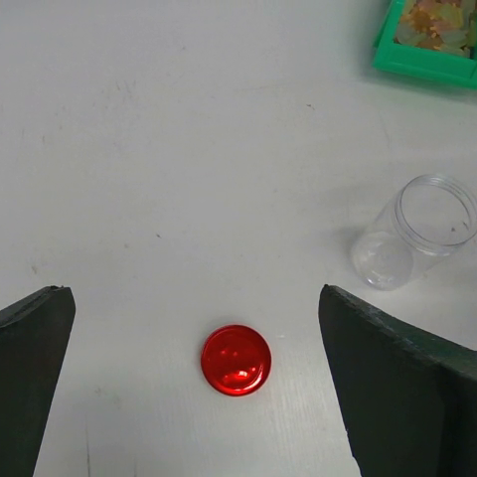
Input: Looking at the gripper, is the red lid off to its left or its right? Format: JSON
Output: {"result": "right"}
Input: How much more forward travel do the fingers need to be level with the red lid in centimeters? Round it. Format: JSON
Output: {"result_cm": 9}
